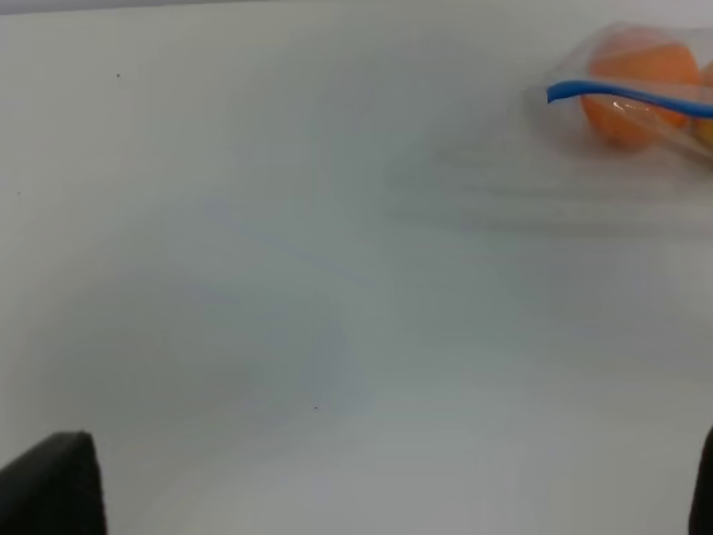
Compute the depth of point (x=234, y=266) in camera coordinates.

About 404 millimetres.

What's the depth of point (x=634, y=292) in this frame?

About 375 millimetres.

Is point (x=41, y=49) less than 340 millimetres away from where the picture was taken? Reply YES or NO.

NO

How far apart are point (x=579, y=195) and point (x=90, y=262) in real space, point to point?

roughly 252 millimetres

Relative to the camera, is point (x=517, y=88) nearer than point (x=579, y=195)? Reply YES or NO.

NO

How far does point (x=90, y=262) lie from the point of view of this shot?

About 411 millimetres.

